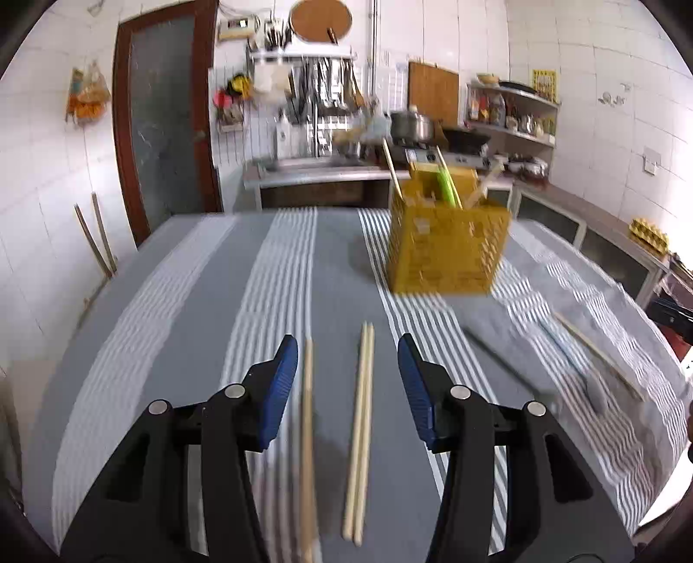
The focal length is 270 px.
How much deeper does the spot at [134, 160] sit in the image than the spot at [259, 372]?
Options: 0.63 metres | 1.61 metres | 1.00 metres
1.00 metres
Check whether the distance from the camera to the spot at [297, 76] is below 2.8 metres.
Options: No | Yes
Yes
When you look at this photo, can you tell me which of the two, the spot at [164, 409] or the spot at [572, 300], is positioned farther away from the camera that took it?
Options: the spot at [164, 409] | the spot at [572, 300]
the spot at [572, 300]
